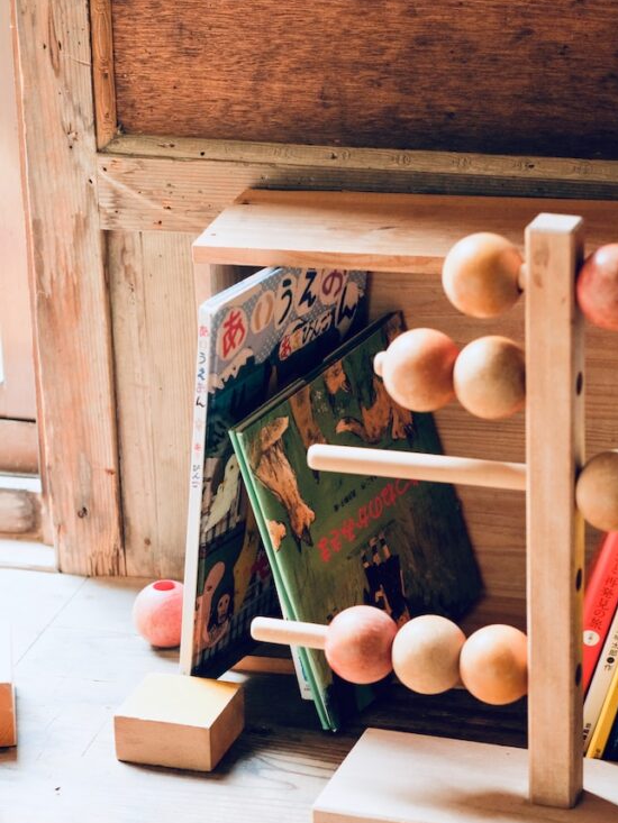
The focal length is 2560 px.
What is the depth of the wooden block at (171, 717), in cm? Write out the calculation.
Edges: (113, 721), (244, 721)
True size ≈ 8.5 cm
Size in pixels = 244 − 113 = 131 px
Depth = focal length × true size / size in pixels = 2560 × 8.5 / 131 = 166.1 cm
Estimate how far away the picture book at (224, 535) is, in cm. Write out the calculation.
Edges: (262, 269), (242, 659)
True size ≈ 25.9 cm
Size in pixels = √((262 − 242)² + (659 − 269)²) = 391 px
Depth = focal length × true size / size in pixels = 2560 × 25.9 / 391 = 169.6 cm
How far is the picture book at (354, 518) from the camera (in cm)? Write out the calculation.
Edges: (399, 312), (326, 729)
True size ≈ 28.7 cm
Size in pixels = √((399 − 326)² + (729 − 312)²) = 423 px
Depth = focal length × true size / size in pixels = 2560 × 28.7 / 423 = 173.7 cm
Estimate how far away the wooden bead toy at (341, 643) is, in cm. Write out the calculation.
Edges: (250, 632), (392, 650)
True size ≈ 8.8 cm
Size in pixels = √((392 − 250)² + (650 − 632)²) = 143 px
Depth = focal length × true size / size in pixels = 2560 × 8.8 / 143 = 157.5 cm
